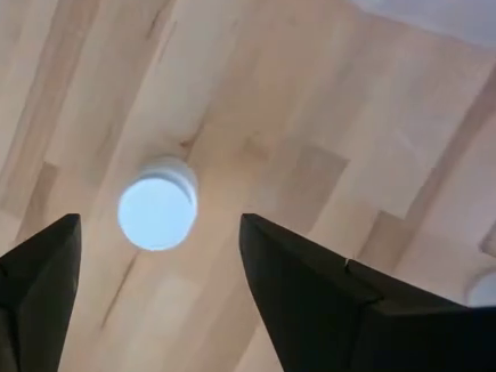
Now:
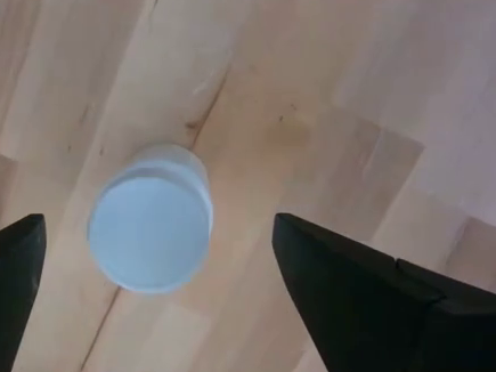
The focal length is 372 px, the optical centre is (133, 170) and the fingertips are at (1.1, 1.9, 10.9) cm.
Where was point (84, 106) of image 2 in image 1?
[109, 127]
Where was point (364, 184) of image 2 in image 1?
[307, 187]
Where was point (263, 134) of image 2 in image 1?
[236, 151]
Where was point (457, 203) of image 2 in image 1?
[372, 202]
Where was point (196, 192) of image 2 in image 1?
[187, 191]
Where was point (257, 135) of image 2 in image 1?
[231, 152]
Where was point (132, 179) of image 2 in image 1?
[144, 180]
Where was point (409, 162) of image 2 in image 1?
[339, 172]
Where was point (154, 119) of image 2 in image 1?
[158, 138]
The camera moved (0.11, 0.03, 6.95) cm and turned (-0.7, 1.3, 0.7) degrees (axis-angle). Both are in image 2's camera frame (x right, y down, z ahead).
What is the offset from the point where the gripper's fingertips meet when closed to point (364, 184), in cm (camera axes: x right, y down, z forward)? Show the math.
Same point in image 1: (307, 187)
Lens distortion: small
Without the rotation = (307, 187) rotated by (0.7, -1.3, -0.7) degrees = (297, 180)
Parallax in x = 297 - 364 = -67 px
Pixels from centre = 297 - 133 = 164 px
Depth = (focal length × move right - pixels from centre × move ahead) / parallax = (372 × 0.11 - 164 × 6.95) / (-67) = (40.92 - 1139.8) / (-67) = -1098.88 / (-67) = 16.4 cm
Right of the camera = (x - centre x) × depth / focal length = (364 - 133) × 16.4 / 372 = 10.2 cm
Down from the camera = (y - centre y) × depth / focal length = (184 - 170) × 16.4 / 372 = 0.6 cm
From the fingertips = (right, down, depth) - fingertips = (10.2, 0.6, 16.4) - (1.1, 1.9, 10.9) = (9.1, -1.3, 5.5) cm
Is that point where the fingertips would close? no
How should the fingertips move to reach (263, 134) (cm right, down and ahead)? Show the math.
Same point in image 1: (236, 151)
Lens distortion: small
Without the rotation = (236, 151) rotated by (0.7, -1.3, -0.7) degrees = (227, 145)
Parallax in x = 227 - 263 = -36 px
Pixels from centre = 227 - 133 = 94 px
Depth = (focal length × move right - pixels from centre × move ahead) / parallax = (372 × 0.11 - 94 × 6.95) / (-36) = (40.92 - 653.3) / (-36) = -612.38 / (-36) = 17.0 cm
Right of the camera = (x - centre x) × depth / focal length = (263 - 133) × 17.0 / 372 = 5.9 cm
Down from the camera = (y - centre y) × depth / focal length = (134 - 170) × 17.0 / 372 = -1.6 cm
From the fingertips = (right, down, depth) - fingertips = (5.9, -1.6, 17.0) - (1.1, 1.9, 10.9) = (4.8, -3.5, 6.1) cm
Is that point where the fingertips would close? no
